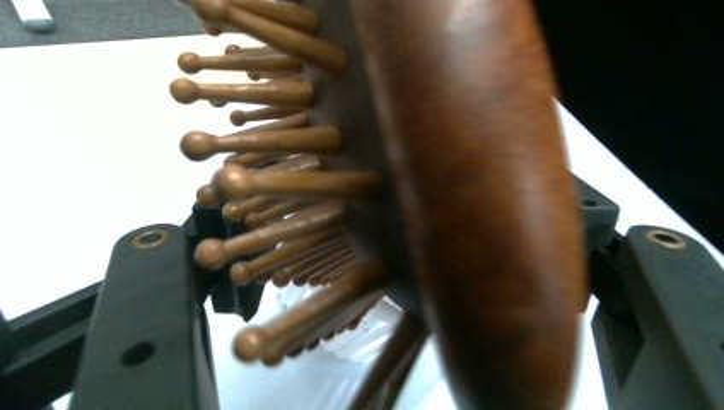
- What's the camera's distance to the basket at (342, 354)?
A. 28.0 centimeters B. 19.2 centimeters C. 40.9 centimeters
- B
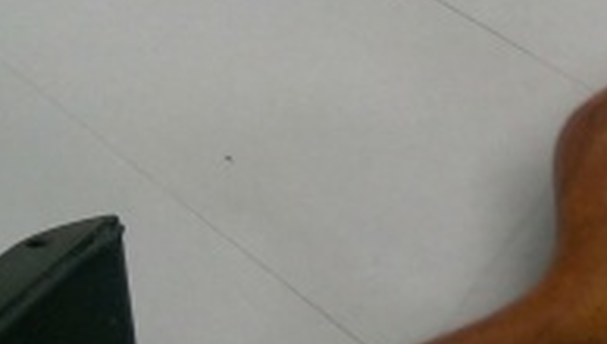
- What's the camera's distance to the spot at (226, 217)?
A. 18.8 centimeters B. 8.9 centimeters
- A
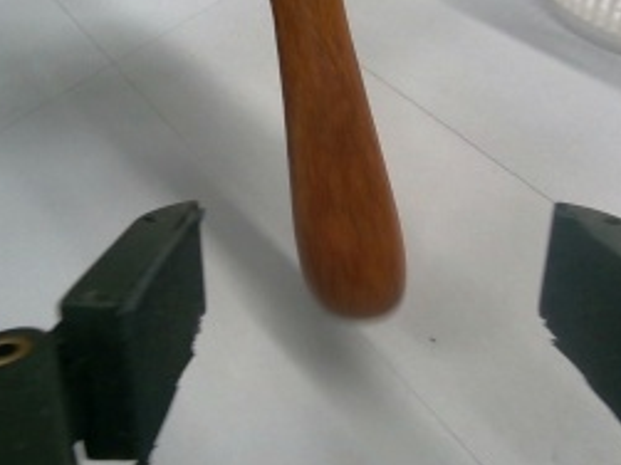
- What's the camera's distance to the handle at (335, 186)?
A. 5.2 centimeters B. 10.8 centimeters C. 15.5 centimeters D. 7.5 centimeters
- C
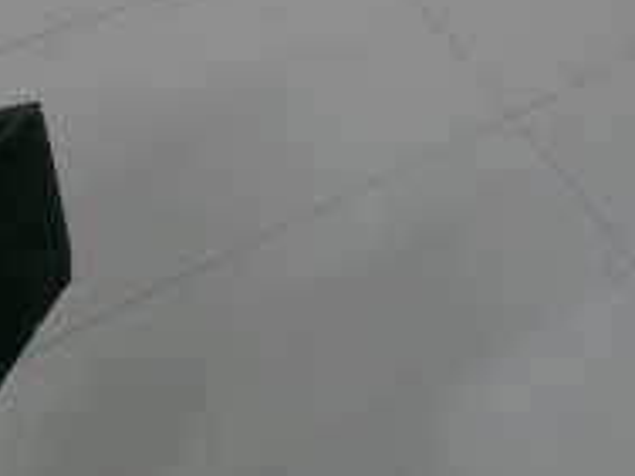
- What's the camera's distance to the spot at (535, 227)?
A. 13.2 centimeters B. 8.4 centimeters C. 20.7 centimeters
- C
